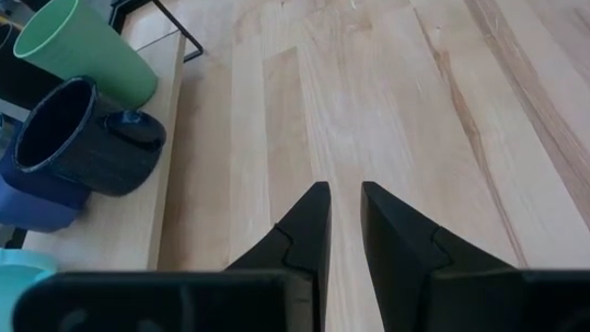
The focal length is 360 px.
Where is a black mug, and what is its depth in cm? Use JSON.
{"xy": [88, 141], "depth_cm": 30.5}
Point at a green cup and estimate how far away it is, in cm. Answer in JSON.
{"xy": [68, 42], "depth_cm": 33.5}
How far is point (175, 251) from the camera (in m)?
0.36
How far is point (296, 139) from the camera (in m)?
0.36
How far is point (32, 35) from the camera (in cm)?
36.7
